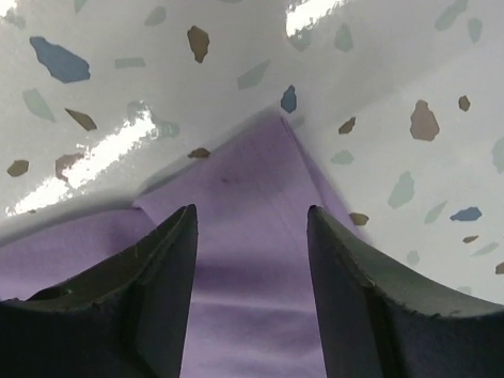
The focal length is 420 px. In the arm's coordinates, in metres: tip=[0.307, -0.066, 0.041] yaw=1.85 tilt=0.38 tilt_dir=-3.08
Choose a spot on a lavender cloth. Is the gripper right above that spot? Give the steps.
Lavender cloth: pixel (252, 360)
Spot straight below the gripper: (245, 169)
Error right in the picture ≈ 0.004 m
Error up in the picture ≈ -0.129 m
Picture right, in the arm's axes = (cos(yaw), sin(yaw)) = (cos(1.85), sin(1.85)) = (-0.276, 0.961)
Picture up, in the arm's axes = (-sin(yaw), cos(yaw)) = (-0.961, -0.276)
Move = error right × picture right + error up × picture up = 0.004 × (-0.276, 0.961) + (-0.129) × (-0.961, -0.276) = (0.123, 0.039) m
New position = tip + move = (0.307, -0.066) + (0.123, 0.039) = (0.430, -0.027) m
Distance to move = √(0.123² + 0.039²) = 0.129 m
Lined up (within 0.02 m)? 0.129 ≥ 0.02, so no
